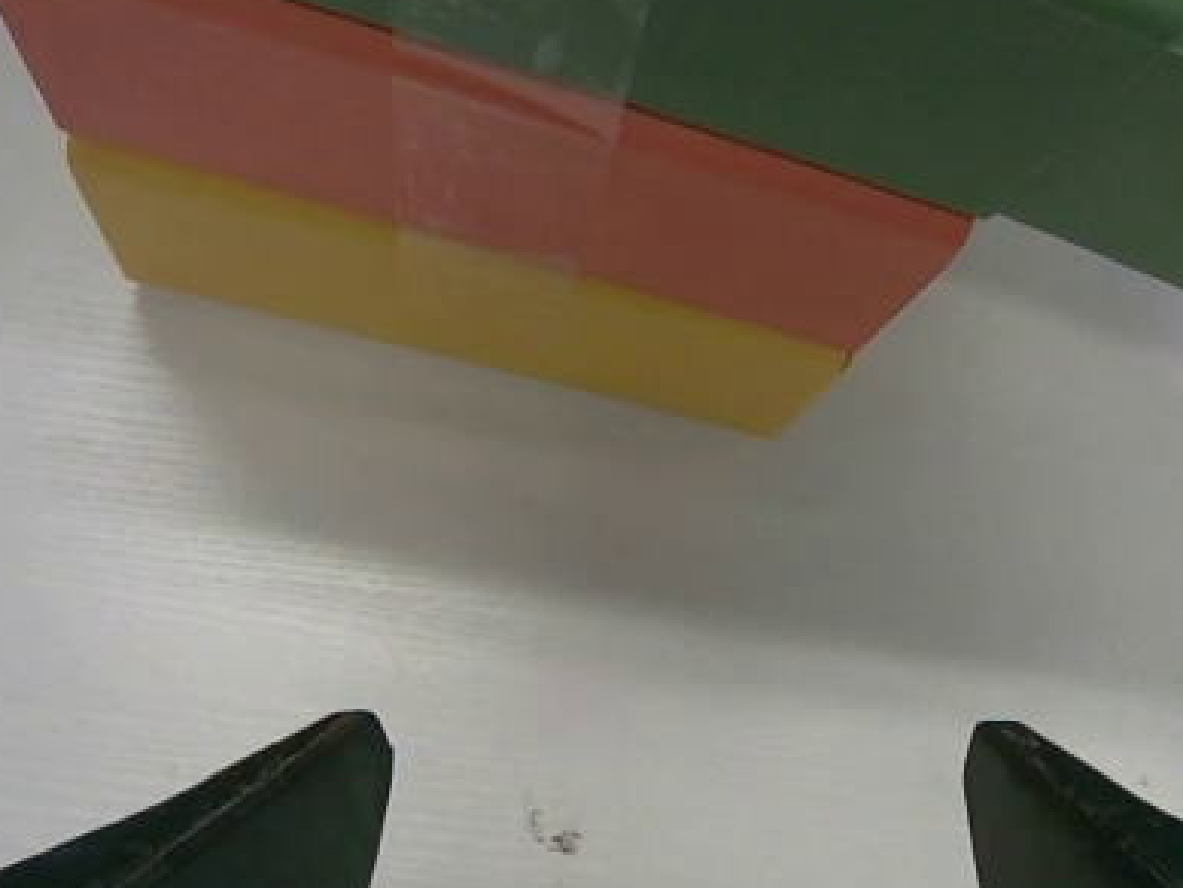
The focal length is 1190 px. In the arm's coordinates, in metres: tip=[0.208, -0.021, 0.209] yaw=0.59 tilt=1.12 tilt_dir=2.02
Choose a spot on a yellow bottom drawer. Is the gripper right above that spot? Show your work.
Yellow bottom drawer: at (202, 235)
Spot straight below the gripper: (504, 808)
Gap right in the picture ≈ -0.087 m
Gap up in the picture ≈ 0.136 m
Picture right, in the arm's axes = (cos(yaw), sin(yaw)) = (cos(0.59), sin(0.59)) = (0.831, 0.556)
Picture up, in the arm's axes = (-sin(yaw), cos(yaw)) = (-0.556, 0.831)
Move = gap right × picture right + gap up × picture up = -0.087 × (0.831, 0.556) + 0.136 × (-0.556, 0.831) = (-0.148, 0.065) m
New position = tip + move = (0.208, -0.021) + (-0.148, 0.065) = (0.060, 0.044) m
Length of the move = √((-0.148)² + 0.065²) = 0.162 m
Lined up (within 0.02 m)? 0.162 ≥ 0.02, so no
